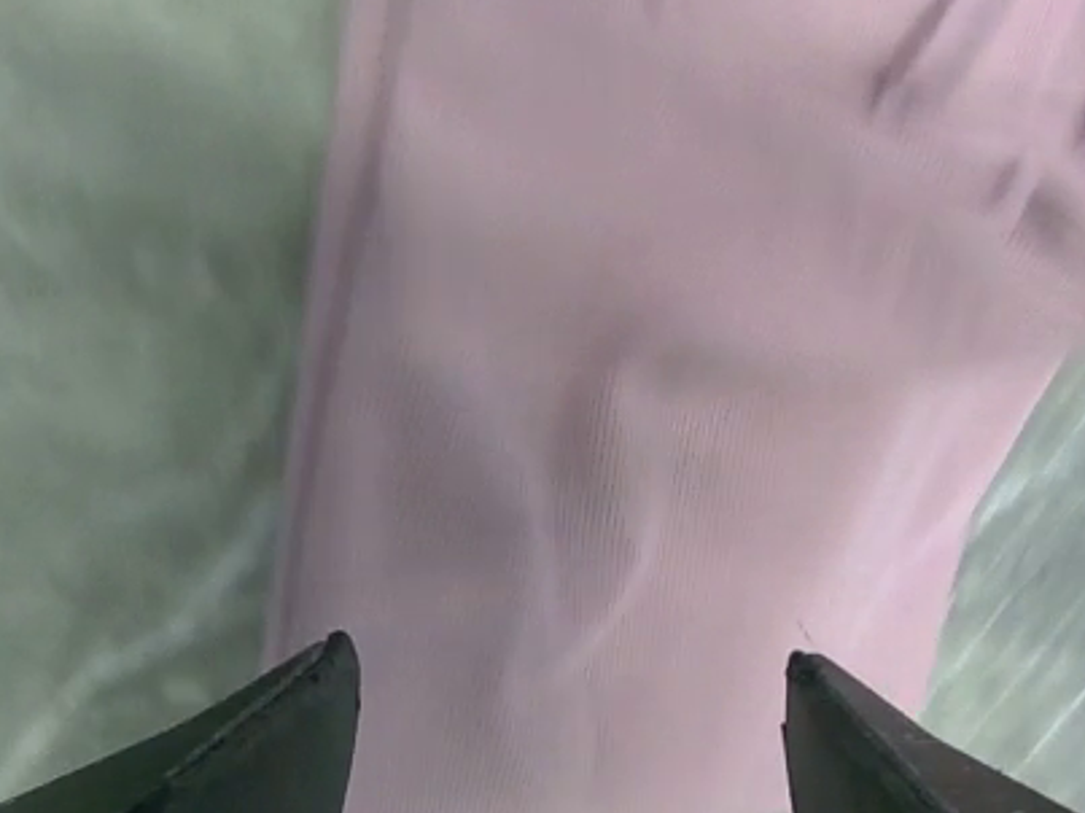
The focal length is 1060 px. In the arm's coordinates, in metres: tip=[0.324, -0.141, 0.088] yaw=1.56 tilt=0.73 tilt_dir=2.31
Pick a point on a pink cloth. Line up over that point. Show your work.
Pink cloth: at (736, 203)
Going straight down, the gripper lands at: (375, 506)
Error right in the image ≈ 0.083 m
Error up in the image ≈ 0.053 m
Image right, in the arm's axes = (cos(yaw), sin(yaw)) = (cos(1.56), sin(1.56)) = (0.011, 1.000)
Image up, in the arm's axes = (-sin(yaw), cos(yaw)) = (-1.000, 0.011)
Move = error right × image right + error up × image up = 0.083 × (0.011, 1.000) + 0.053 × (-1.000, 0.011) = (-0.052, 0.084) m
Goal = tip + move = (0.324, -0.141) + (-0.052, 0.084) = (0.272, -0.057) m
Length of the move = √((-0.052)² + 0.084²) = 0.099 m
Lined up to begin with (within 0.02 m)? 0.099 ≥ 0.02, so no
